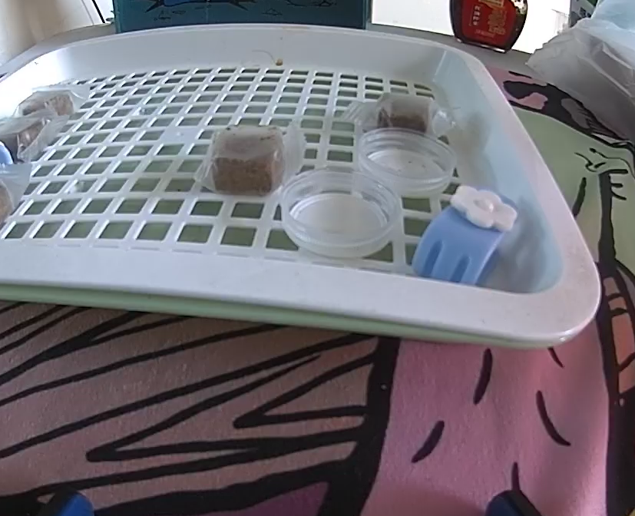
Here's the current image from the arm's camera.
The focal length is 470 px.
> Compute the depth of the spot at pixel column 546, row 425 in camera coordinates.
5 inches
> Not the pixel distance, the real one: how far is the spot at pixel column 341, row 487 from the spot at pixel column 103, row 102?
10 inches
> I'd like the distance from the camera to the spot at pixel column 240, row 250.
6 inches
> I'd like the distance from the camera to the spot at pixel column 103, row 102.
10 inches
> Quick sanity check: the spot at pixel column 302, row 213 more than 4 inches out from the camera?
yes
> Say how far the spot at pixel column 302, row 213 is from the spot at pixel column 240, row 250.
1 inch
